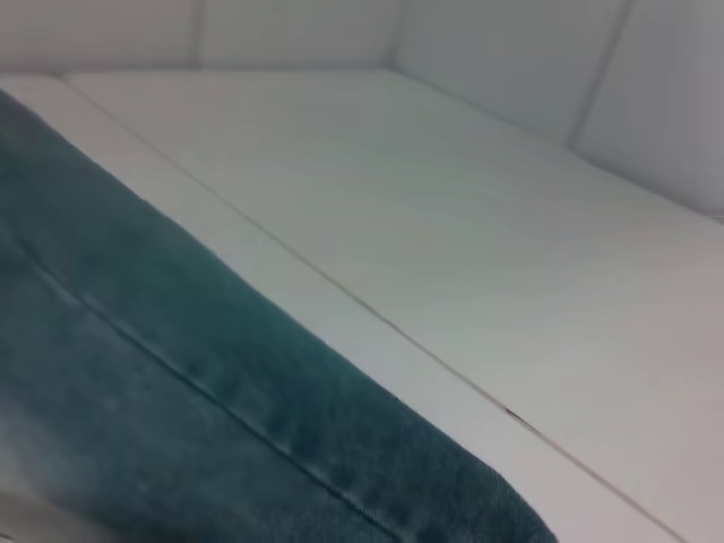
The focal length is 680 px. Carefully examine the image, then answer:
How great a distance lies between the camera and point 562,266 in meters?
0.658

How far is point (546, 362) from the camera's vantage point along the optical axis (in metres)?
0.503

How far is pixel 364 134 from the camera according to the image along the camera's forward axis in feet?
2.927

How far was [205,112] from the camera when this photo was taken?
2.767ft

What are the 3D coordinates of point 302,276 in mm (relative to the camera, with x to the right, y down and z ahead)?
(-53, 3, 543)

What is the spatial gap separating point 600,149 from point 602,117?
4.4 centimetres

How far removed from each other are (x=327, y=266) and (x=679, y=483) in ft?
0.976

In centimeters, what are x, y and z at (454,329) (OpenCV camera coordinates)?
(6.4, 4.3, 51.8)

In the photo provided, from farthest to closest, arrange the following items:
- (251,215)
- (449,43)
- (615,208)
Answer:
(449,43), (615,208), (251,215)

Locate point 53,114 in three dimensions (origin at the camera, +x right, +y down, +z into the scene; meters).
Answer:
(-0.338, -0.170, 0.741)

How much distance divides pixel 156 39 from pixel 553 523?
74.0 cm

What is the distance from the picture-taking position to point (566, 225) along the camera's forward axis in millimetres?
752

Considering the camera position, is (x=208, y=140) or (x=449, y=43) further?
(x=449, y=43)

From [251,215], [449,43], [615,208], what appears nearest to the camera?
[251,215]

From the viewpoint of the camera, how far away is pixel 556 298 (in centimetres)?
59.6

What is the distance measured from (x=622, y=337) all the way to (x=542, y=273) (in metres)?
0.103

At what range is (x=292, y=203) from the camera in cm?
66.2

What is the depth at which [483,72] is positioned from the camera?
1054mm

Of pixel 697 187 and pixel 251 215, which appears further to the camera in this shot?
pixel 697 187

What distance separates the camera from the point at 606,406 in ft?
1.542

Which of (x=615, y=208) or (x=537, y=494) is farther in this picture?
(x=615, y=208)

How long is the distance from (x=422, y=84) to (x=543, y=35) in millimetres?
238

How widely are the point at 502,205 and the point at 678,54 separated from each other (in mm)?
312
